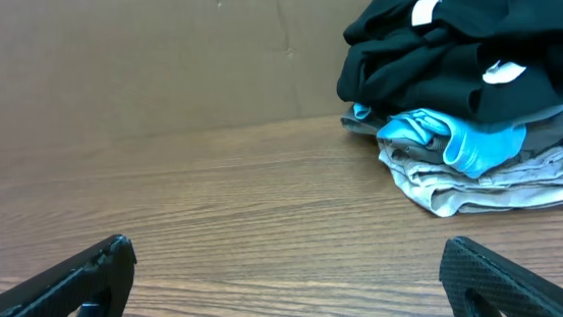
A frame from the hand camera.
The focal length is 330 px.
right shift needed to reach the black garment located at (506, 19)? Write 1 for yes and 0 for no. 1
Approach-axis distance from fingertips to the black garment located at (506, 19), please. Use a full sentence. Projected onto the approach axis, the distance from the fingertips to the black garment located at (506, 19) comes to 10.3 inches.
